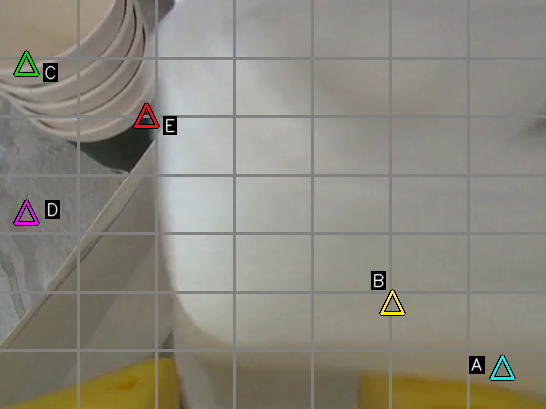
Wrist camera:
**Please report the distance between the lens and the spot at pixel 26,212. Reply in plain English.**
Roughly 374 millimetres.

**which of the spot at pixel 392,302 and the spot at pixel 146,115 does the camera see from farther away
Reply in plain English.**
The farther one is the spot at pixel 146,115.

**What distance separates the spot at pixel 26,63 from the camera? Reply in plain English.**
Close to 276 millimetres.

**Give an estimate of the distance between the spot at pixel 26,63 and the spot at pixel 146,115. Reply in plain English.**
Looks like 74 millimetres.

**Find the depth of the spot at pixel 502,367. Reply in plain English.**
The spot at pixel 502,367 sits about 78 millimetres away.

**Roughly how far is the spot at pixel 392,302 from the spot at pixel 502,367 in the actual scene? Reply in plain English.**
My estimate is 20 millimetres.

